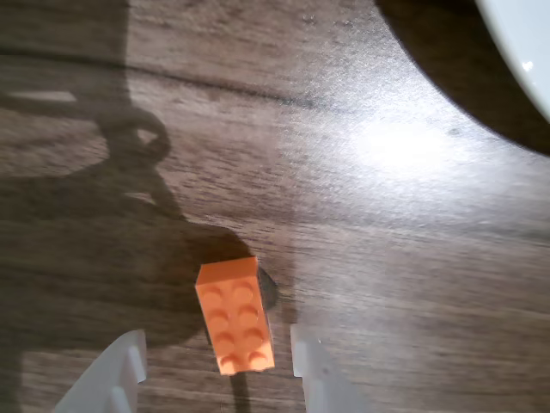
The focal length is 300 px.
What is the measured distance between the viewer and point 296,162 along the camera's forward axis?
94 mm

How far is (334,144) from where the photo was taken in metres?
0.092

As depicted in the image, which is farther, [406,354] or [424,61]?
[406,354]

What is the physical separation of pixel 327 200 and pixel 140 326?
8.3 cm

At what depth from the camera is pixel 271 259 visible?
10.5cm

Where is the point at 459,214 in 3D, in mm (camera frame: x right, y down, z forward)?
(70, -4, 101)

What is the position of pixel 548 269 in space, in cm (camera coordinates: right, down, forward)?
(11.0, 1.6, 10.7)

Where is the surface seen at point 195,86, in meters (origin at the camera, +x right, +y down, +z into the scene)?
(-0.016, -0.040, 0.086)

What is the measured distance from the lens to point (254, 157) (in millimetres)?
93

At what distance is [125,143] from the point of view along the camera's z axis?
0.091 m

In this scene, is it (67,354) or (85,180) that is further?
(67,354)

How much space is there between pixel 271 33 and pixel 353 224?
0.063 metres

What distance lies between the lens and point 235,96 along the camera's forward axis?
0.286ft

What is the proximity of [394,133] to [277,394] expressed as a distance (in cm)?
10.9

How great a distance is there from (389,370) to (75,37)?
15.7 cm

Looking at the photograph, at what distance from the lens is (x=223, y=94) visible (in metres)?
0.087

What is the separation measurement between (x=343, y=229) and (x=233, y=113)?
52 millimetres

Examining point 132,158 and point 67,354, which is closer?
point 132,158

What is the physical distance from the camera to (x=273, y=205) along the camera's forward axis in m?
0.098

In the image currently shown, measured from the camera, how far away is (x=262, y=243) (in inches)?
4.04
